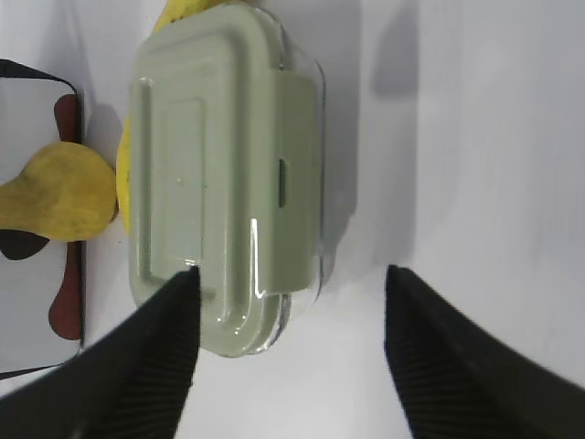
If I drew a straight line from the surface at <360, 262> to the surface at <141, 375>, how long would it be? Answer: ~15.5 cm
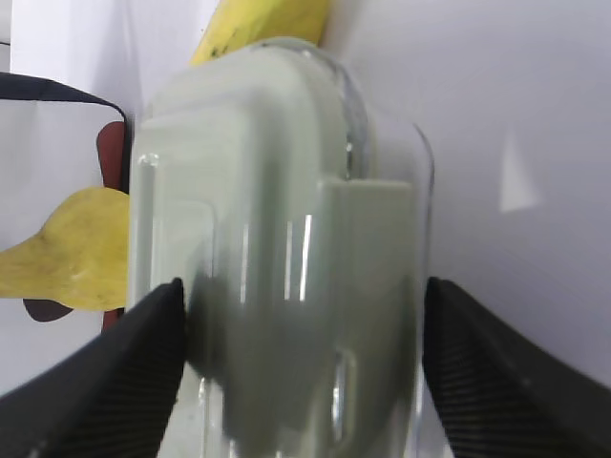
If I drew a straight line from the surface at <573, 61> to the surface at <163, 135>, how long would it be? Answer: ~10.8 cm
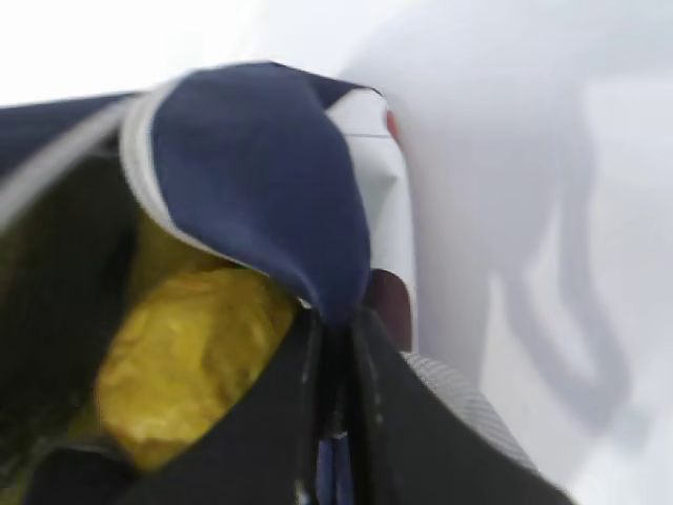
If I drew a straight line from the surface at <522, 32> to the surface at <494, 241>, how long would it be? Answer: ~9.3 cm
